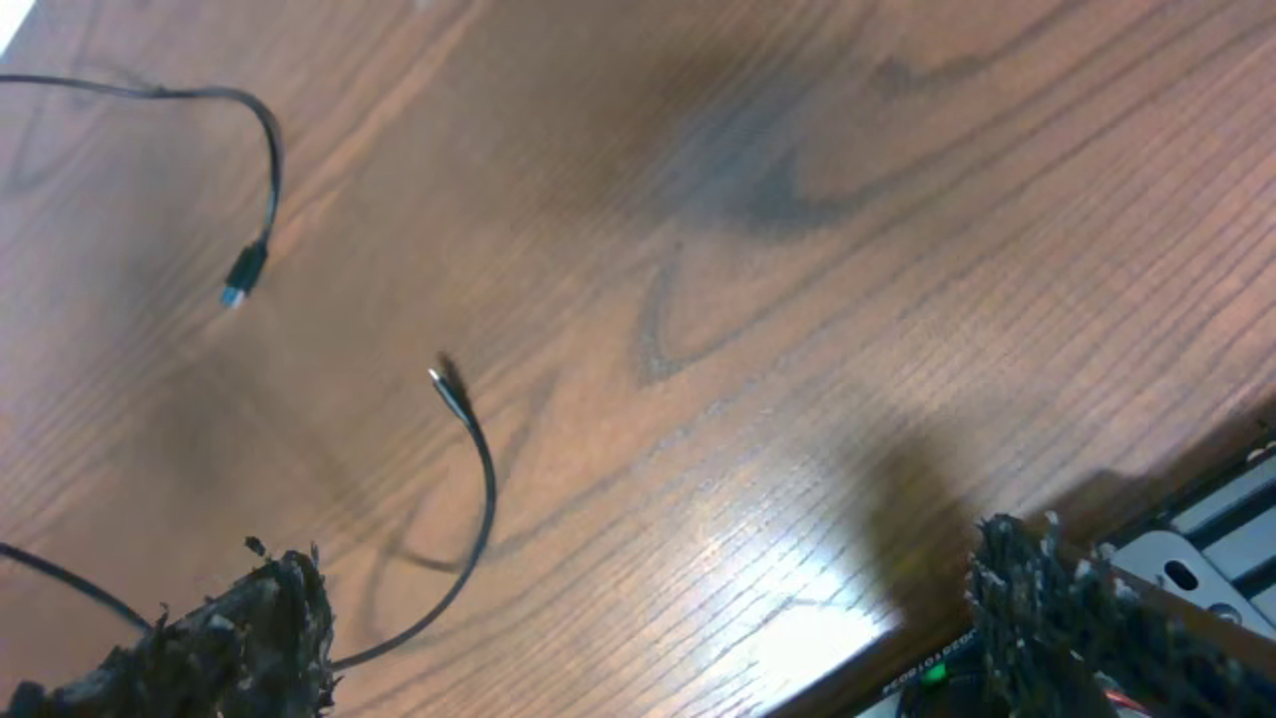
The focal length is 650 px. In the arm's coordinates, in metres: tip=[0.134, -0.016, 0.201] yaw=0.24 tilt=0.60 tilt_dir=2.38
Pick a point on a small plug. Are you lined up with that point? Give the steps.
Small plug: pixel (242, 280)
Where the gripper would land if it went straight down: (799, 461)
Offset right in the image ~ -0.350 m
Offset up in the image ~ 0.105 m
Image right, in the arm's axes = (cos(yaw), sin(yaw)) = (cos(0.24), sin(0.24)) = (0.971, 0.238)
Image up, in the arm's axes = (-sin(yaw), cos(yaw)) = (-0.238, 0.971)
Move = offset right * image right + offset up * image up = -0.350 * (0.971, 0.238) + 0.105 * (-0.238, 0.971) = (-0.365, 0.019) m
Target = tip + move = (0.134, -0.016) + (-0.365, 0.019) = (-0.231, 0.003) m
Length of the move = sqrt((-0.365)**2 + 0.019**2) = 0.365 m
Lined up (within 0.02 m)? 0.365 >= 0.02, so no
